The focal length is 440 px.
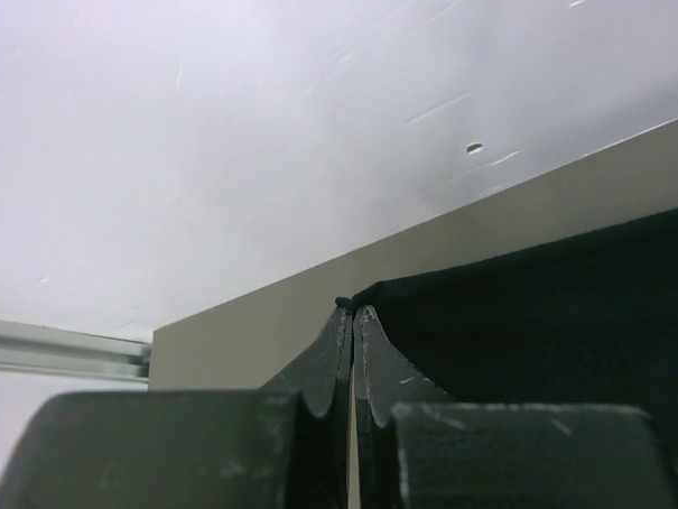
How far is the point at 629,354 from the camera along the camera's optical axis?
0.514 feet

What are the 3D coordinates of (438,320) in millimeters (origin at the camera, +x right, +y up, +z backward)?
(45, -29, -195)

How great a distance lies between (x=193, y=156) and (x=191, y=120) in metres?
0.02

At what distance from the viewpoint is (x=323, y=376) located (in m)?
0.09

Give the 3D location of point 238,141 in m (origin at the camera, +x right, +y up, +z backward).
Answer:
(-0.037, 0.041, -0.160)

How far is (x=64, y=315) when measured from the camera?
0.31m

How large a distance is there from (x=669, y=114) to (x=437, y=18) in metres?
0.10

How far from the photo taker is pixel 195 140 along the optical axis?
0.519ft

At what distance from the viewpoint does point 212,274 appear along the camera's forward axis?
0.860ft

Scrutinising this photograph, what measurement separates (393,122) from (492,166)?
53mm

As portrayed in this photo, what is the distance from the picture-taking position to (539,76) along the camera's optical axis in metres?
0.14

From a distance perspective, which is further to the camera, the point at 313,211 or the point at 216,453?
the point at 313,211

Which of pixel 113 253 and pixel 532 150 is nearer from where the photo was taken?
pixel 532 150

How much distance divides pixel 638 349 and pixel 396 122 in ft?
0.40

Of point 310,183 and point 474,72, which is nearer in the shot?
point 474,72

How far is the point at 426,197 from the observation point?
0.20 m

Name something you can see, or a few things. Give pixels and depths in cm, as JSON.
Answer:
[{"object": "cloth", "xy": [548, 316], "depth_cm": 17.4}]

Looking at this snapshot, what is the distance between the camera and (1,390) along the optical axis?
12.51 inches
